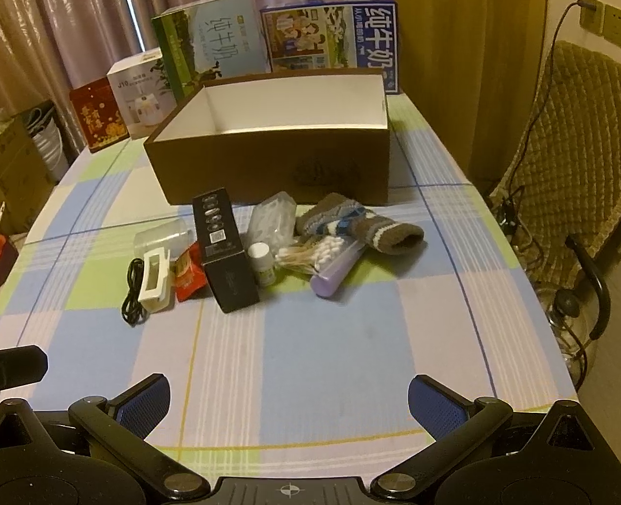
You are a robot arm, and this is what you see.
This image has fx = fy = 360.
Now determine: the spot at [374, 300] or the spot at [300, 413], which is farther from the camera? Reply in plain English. The spot at [374, 300] is further away.
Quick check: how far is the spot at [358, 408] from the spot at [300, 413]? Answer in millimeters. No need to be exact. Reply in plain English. ~53 mm
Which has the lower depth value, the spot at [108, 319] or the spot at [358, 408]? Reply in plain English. Closer: the spot at [358, 408]
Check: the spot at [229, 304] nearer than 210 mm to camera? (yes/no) no
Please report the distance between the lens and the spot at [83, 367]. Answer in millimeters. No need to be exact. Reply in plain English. Close to 349 mm.
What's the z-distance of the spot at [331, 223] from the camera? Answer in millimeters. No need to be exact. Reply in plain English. Its depth is about 416 mm.
